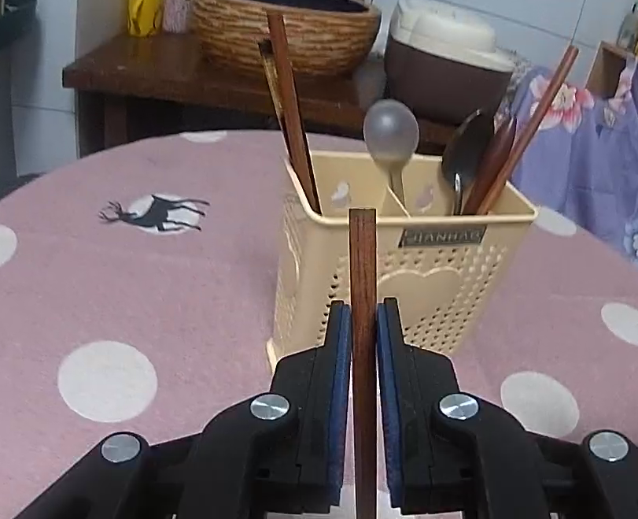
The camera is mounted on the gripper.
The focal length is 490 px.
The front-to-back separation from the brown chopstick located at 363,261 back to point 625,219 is 76.8 cm.
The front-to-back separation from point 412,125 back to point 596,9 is 77.8 cm.
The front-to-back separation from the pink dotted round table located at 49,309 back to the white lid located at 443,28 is 35.9 cm.
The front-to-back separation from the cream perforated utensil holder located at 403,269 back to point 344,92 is 58.5 cm.
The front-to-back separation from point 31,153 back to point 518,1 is 16.1 cm.
